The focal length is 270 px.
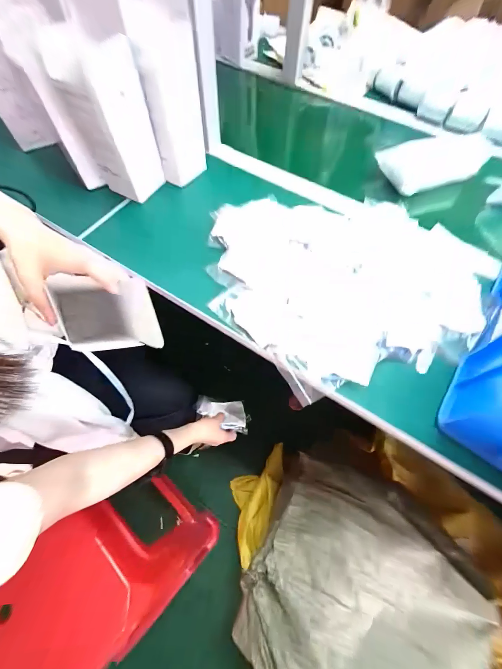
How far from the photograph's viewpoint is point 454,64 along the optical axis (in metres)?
0.557

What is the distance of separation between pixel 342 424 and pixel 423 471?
315mm

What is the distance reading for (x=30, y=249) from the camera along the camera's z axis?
0.266 meters

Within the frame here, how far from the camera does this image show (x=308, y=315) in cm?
37.9

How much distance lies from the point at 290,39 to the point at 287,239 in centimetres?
105.3

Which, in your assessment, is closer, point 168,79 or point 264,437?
point 168,79

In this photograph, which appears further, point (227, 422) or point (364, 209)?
point (227, 422)

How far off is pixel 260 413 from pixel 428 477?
0.662 metres

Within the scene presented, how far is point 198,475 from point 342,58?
1366 mm

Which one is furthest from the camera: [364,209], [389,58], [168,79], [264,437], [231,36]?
[264,437]

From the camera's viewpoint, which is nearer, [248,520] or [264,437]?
[248,520]

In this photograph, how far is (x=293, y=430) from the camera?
1.196 metres

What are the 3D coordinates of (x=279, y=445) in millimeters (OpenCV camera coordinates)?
(90, 351, 858)

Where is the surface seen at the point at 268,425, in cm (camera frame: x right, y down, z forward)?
(7.9, 41.0, 122.8)

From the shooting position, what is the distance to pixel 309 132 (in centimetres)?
64.0

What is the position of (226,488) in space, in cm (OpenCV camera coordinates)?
(-9.5, 59.5, 105.2)

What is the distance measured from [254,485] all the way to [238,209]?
2.888ft

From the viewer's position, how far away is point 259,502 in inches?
34.46

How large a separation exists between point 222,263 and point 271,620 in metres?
0.704

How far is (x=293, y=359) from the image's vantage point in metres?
0.351

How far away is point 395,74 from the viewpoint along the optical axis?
608 millimetres

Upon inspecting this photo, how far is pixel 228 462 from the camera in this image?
1.112m

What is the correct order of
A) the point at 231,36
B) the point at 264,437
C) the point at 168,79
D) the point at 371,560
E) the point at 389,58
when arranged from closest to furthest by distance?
the point at 168,79
the point at 371,560
the point at 389,58
the point at 231,36
the point at 264,437
